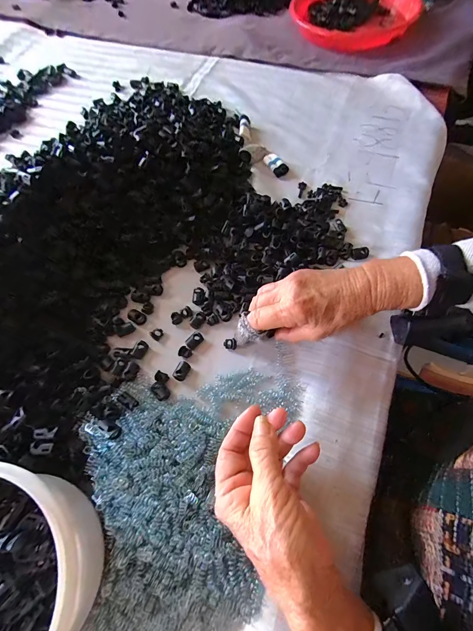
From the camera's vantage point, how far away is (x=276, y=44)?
60.7cm

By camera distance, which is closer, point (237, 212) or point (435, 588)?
point (435, 588)

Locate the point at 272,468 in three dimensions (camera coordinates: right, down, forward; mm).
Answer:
(27, 109, 201)

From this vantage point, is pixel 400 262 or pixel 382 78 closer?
pixel 400 262

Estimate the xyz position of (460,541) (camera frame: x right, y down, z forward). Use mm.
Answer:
(184, 186, 212)

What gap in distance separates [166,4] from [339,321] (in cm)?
88.1

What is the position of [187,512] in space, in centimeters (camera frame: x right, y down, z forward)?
(-4.0, 17.3, 25.4)

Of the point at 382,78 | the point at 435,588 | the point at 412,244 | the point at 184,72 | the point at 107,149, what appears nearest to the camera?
the point at 435,588

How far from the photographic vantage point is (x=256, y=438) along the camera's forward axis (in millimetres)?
221

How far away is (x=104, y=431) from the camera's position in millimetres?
280

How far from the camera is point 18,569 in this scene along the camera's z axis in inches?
8.44

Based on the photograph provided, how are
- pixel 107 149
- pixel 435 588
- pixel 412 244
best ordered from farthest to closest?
pixel 107 149 → pixel 412 244 → pixel 435 588

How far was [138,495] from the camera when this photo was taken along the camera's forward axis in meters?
0.259

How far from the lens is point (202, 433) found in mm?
290

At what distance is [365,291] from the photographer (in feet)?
0.872

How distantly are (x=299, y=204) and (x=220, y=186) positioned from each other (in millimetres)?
109

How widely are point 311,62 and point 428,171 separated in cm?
33.0

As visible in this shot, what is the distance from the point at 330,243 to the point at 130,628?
1.386 ft

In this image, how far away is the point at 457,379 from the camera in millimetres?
483

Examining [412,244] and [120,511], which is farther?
[412,244]

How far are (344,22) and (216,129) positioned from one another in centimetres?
37.3

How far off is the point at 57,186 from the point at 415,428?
615mm

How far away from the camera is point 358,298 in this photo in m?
0.267
